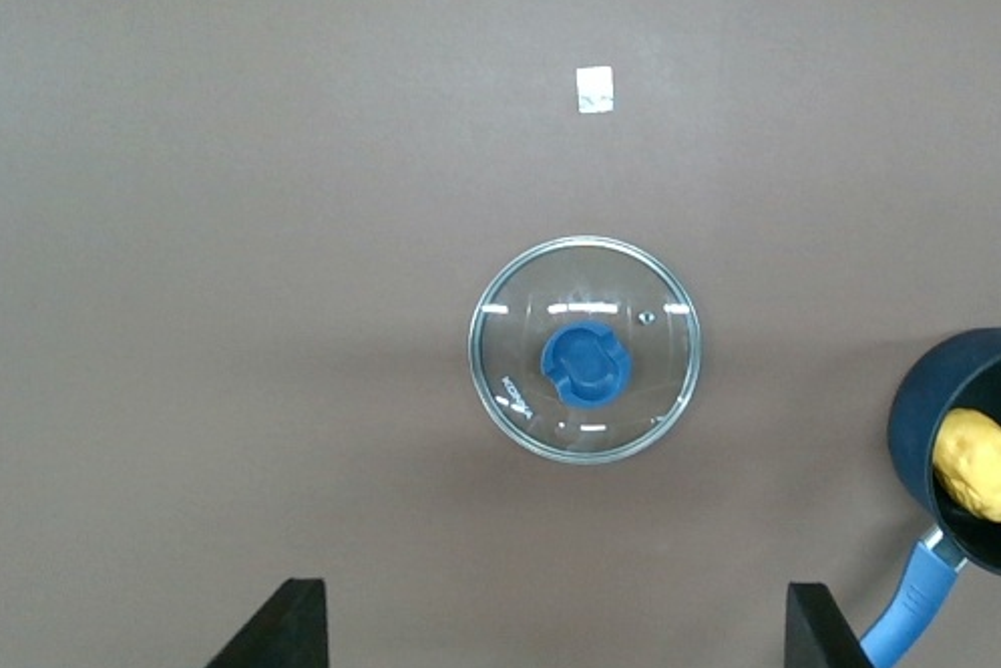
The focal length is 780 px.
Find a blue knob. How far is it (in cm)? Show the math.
Pixel: (583, 359)
Edge pixels: (563, 329), (611, 401)
Apparent span = sqrt((611 - 563)^2 + (401 - 329)^2) = 87 px
Real span ≈ 5.9 cm
Distance from the camera = focal length * real span / apparent span = 780 * 5.9 / 87 = 52.9 cm
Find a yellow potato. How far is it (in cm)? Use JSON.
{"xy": [979, 469], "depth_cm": 55.6}
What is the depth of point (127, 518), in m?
0.588
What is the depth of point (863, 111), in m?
0.563
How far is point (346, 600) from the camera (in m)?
0.604
